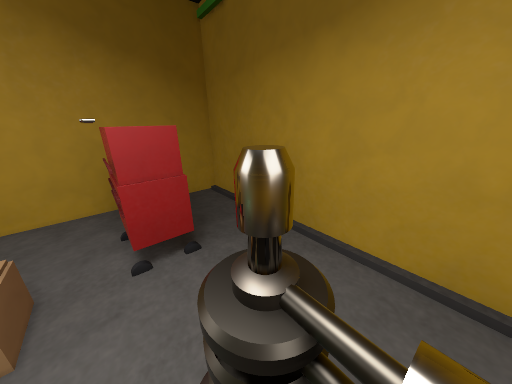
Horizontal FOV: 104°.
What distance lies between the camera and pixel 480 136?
125.7 cm

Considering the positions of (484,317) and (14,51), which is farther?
(14,51)

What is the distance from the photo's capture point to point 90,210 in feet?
10.102

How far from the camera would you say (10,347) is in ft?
3.807

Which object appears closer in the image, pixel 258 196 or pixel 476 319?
pixel 258 196

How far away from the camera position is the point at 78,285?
5.709 feet

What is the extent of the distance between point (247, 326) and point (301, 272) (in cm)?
24.2

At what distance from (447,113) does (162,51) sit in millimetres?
3732

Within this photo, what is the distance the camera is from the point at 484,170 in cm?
127.6

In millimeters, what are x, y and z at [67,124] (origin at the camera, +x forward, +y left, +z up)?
(2695, 2545, 911)

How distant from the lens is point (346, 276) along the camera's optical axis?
177.1cm

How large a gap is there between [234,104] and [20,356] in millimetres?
3275

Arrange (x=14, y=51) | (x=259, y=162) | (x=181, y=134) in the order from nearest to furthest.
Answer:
(x=259, y=162), (x=14, y=51), (x=181, y=134)

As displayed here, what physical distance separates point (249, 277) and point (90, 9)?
3.914m

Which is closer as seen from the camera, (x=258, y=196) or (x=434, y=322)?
(x=258, y=196)

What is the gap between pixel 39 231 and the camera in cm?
266.3

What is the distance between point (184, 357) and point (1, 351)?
970mm

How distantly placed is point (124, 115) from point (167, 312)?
2.939 m

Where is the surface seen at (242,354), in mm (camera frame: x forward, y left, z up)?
(431, 29, -351)

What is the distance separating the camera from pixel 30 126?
8.181ft

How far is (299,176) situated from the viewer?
246.8cm

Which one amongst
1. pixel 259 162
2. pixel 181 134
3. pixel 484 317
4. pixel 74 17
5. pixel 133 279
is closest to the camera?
pixel 259 162

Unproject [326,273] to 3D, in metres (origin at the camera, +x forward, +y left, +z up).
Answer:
(1.811, -0.640, -0.739)
